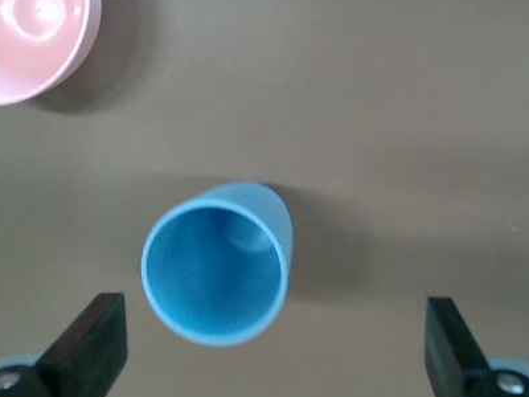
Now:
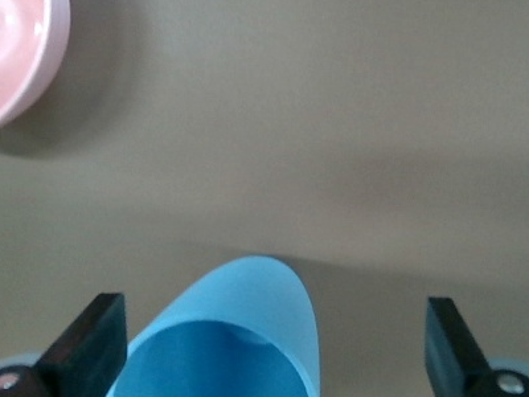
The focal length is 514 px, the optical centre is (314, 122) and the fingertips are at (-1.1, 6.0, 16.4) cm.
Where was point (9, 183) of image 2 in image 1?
[56, 132]
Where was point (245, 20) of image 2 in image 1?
[234, 2]
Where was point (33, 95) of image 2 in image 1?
[74, 66]
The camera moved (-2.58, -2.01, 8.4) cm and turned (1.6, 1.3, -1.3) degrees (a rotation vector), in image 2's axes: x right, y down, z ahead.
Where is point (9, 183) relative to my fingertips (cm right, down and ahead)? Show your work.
In image 1: (56, 132)
Lens distortion: small
Corrected for the turn = (56, 132) rotated by (-1.6, -1.3, 1.3) degrees = (41, 141)
Disparity in y = 141 - 183 = -42 px
Pixels from centre = 141 - 122 = 19 px
Depth = (focal length * move down - pixels from centre * move ahead) / disparity = (514 * (-2.01) - 19 * 8.4) / (-42) = (-1033.14 - 159.6) / (-42) = -1192.74 / (-42) = 28.4 cm
Right of the camera = (x - centre x) * depth / focal length = (9 - 314) * 28.4 / 514 = -16.9 cm
Down from the camera = (y - centre y) * depth / focal length = (183 - 122) * 28.4 / 514 = 3.4 cm
Offset = (right, down, depth) - fingertips = (-16.9, 3.4, 28.4) - (-1.1, 6.0, 16.4) = (-15.8, -2.6, 12.0) cm
Would the fingertips close on that exact spot? no
